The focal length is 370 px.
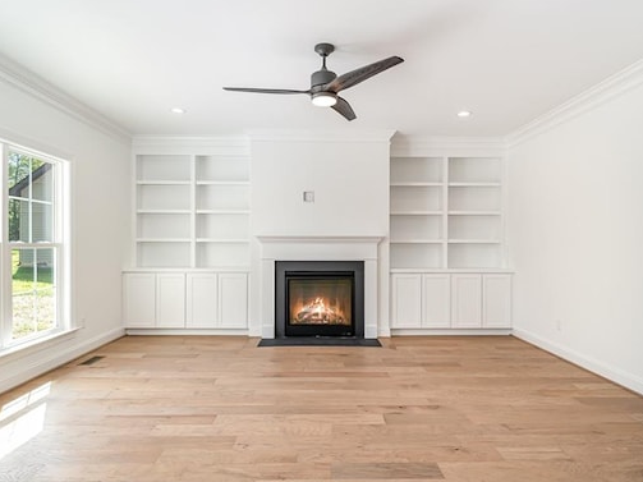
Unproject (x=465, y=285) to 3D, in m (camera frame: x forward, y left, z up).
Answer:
(4.74, -1.86, -0.58)

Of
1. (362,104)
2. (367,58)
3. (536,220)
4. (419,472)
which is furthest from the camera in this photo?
(536,220)

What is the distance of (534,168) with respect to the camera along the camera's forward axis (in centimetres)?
427

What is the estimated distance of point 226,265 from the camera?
5.08 metres

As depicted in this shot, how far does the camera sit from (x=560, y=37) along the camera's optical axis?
2.39 meters

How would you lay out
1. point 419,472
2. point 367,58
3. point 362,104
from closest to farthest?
1. point 419,472
2. point 367,58
3. point 362,104

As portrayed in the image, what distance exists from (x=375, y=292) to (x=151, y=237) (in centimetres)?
306

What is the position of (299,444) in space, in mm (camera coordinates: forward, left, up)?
(2149, 126, -1186)

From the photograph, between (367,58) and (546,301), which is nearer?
(367,58)

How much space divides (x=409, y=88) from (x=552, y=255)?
238 cm

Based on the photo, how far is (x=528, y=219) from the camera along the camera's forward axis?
4.41 metres

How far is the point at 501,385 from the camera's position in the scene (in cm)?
304

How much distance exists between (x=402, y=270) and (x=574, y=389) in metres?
2.17

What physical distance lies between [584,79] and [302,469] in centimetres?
357

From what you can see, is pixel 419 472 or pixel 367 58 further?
pixel 367 58

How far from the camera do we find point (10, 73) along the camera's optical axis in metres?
2.86

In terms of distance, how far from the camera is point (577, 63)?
2749 millimetres

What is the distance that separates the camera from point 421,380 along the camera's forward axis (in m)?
3.17

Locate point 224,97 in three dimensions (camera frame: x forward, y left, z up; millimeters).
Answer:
(3447, 901, 1331)

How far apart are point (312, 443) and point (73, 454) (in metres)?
1.33

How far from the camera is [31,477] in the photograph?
6.08 feet

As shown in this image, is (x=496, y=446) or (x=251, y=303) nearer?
(x=496, y=446)

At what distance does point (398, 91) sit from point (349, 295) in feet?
7.98
